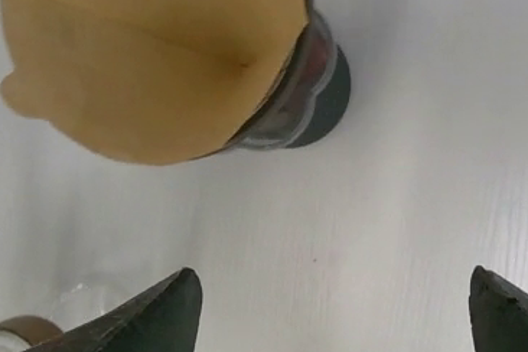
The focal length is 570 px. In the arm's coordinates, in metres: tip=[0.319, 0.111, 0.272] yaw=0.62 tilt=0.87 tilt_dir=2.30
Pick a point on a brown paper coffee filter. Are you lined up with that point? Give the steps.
Brown paper coffee filter: pixel (155, 12)
Where the gripper would land if lowered vertically: (385, 231)
Offset right in the picture ~ -0.083 m
Offset up in the picture ~ 0.096 m
Picture right, in the arm's axes = (cos(yaw), sin(yaw)) = (cos(0.62), sin(0.62)) = (0.814, 0.581)
Picture up, in the arm's axes = (-sin(yaw), cos(yaw)) = (-0.581, 0.814)
Move = offset right * picture right + offset up * picture up = -0.083 * (0.814, 0.581) + 0.096 * (-0.581, 0.814) = (-0.123, 0.030) m
Target = tip + move = (0.319, 0.111) + (-0.123, 0.030) = (0.196, 0.141) m
Length of the move = sqrt((-0.123)**2 + 0.030**2) = 0.127 m
Lined up (within 0.02 m)? 0.127 >= 0.02, so no
